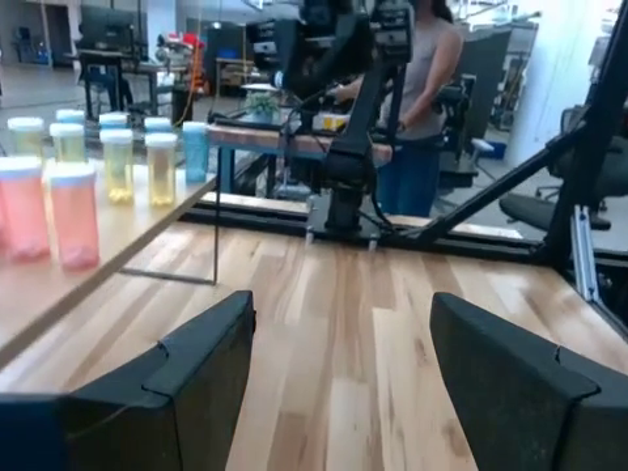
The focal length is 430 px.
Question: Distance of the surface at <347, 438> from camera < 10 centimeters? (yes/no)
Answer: No.

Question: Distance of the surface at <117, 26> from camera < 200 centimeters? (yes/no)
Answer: No.

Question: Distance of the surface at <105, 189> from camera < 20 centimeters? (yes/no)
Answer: No.

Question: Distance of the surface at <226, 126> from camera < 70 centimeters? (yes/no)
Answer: No.

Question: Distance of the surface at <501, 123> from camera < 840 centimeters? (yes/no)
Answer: Yes.

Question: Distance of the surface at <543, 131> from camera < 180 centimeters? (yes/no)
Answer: No.

